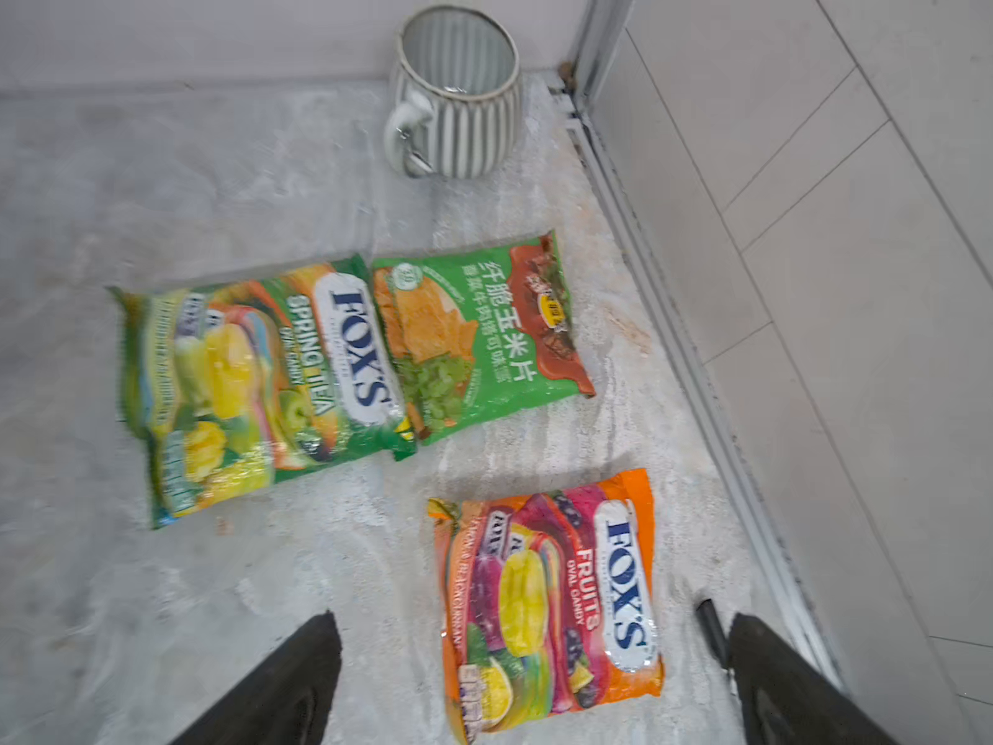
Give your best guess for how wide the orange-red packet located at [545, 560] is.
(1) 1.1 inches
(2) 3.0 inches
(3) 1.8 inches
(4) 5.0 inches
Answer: 4
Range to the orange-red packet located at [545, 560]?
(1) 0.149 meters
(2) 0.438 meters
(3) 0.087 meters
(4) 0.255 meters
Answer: 4
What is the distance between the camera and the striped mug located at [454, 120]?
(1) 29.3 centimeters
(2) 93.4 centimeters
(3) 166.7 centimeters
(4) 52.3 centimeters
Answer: 1
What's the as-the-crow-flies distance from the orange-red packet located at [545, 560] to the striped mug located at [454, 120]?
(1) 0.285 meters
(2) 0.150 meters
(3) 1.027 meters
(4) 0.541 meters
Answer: 1
